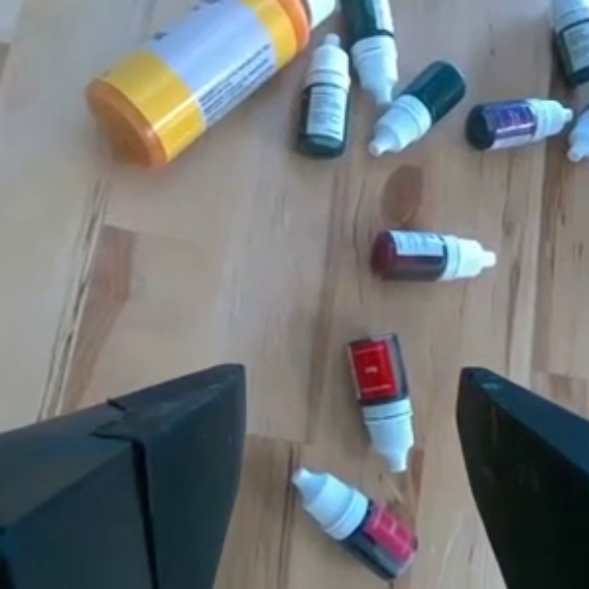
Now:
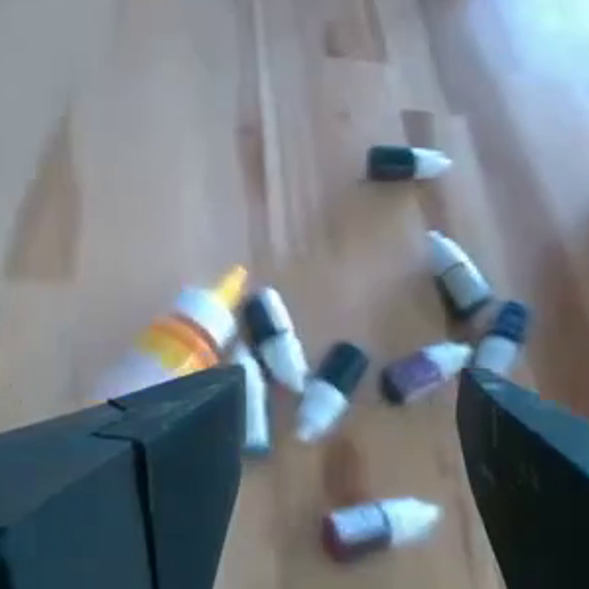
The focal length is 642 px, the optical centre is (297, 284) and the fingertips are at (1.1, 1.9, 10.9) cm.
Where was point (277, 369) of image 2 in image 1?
[366, 71]
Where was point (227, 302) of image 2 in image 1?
out of view
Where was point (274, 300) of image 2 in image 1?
out of view
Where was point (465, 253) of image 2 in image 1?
out of view
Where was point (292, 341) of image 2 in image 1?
[389, 48]
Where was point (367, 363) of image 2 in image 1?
[463, 94]
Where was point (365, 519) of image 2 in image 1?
[425, 242]
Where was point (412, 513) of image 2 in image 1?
[471, 253]
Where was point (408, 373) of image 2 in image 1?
[503, 117]
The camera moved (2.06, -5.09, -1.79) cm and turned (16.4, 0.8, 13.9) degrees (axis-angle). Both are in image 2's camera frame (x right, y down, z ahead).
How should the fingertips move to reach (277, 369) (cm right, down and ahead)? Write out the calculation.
Match in image 1: (366, 71)
Lens distortion: small
Corrected for the turn = (366, 71) rotated by (-16.4, -0.8, -13.9) degrees = (325, 252)
Parallax in y = 252 − 369 = -117 px
Pixels from centre = 252 − 284 = -32 px
Depth = (focal length × move down − pixels from centre × move ahead) / parallax = (642 × (-5.09) − (-32) × (-1.79)) / (-117) = (-3267.78 − 57.28) / (-117) = -3325.06 / (-117) = 28.4 cm
Right of the camera = (x − centre x) × depth / focal length = (277 − 297) × 28.4 / 642 = -0.9 cm
Down from the camera = (y − centre y) × depth / focal length = (369 − 284) × 28.4 / 642 = 3.8 cm
Offset = (right, down, depth) − fingertips = (-0.9, 3.8, 28.4) − (1.1, 1.9, 10.9) = (-2.0, 1.9, 17.5) cm
If I closed now, would that point be between the fingertips? no
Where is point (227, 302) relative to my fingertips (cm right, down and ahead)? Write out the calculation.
Match in image 1: out of view, so can't triangulate
Depth ≈ 27.8 cm
Right of the camera = (x − centre x) × depth / focal length = (227 − 297) × 27.8 / 642 = -3.0 cm
Down from the camera = (y − centre y) × depth / focal length = (302 − 284) × 27.8 / 642 = 0.8 cm
Offset = (right, down, depth) − fingertips = (-3.0, 0.8, 27.8) − (1.1, 1.9, 10.9) = (-4.1, -1.1, 16.9) cm
If I closed now, would that point be between the fingertips? no
